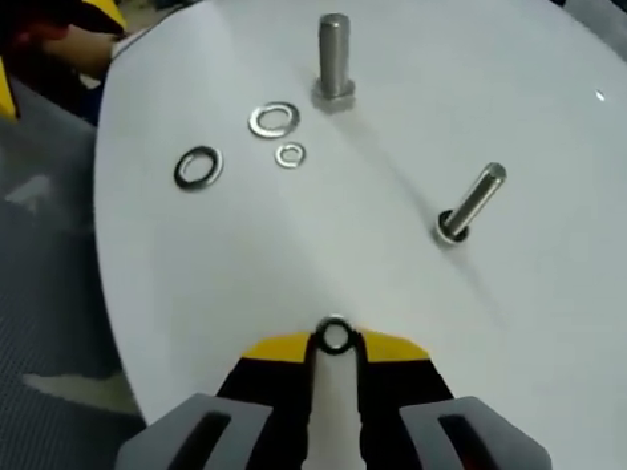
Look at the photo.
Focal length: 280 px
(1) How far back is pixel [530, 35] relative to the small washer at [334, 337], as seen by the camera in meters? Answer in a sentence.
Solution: It's 0.13m deeper.
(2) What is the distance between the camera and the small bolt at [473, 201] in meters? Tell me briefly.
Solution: 0.11m or so.
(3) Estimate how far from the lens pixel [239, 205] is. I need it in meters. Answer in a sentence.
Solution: It's 0.16m away.
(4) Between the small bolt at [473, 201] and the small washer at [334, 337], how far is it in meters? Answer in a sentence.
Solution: My estimate is 0.09m.
